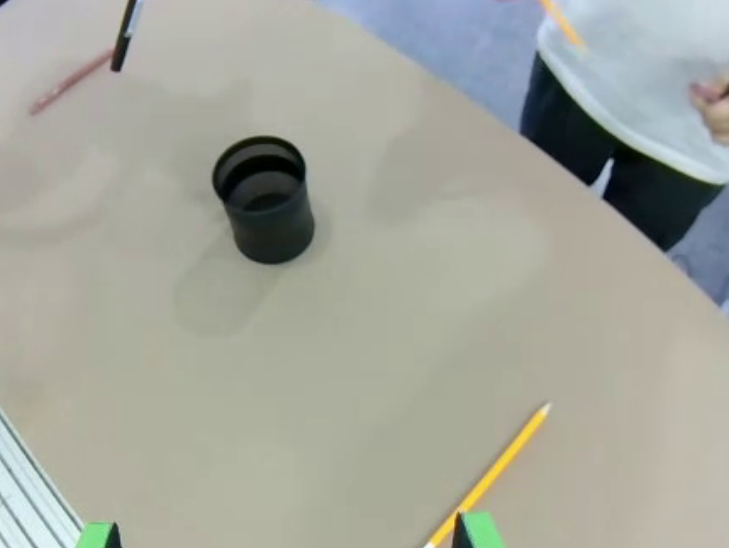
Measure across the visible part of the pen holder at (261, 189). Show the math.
Physical span: about 12.0 cm
Edges: (245, 139), (291, 258)
Apparent span = sqrt((291 - 245)^2 + (258 - 139)^2) = 128 px
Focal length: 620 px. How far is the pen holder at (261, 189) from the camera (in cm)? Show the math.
Distance = focal length * physical span / apparent span = 620 * 12.0 / 128 = 58.1 cm
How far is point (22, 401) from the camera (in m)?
0.585
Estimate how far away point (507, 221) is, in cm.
58.1
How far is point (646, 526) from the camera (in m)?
0.474
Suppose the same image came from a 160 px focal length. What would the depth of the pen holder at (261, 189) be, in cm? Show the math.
Distance = focal length * physical span / apparent span = 160 * 12.0 / 128 = 15.0 cm
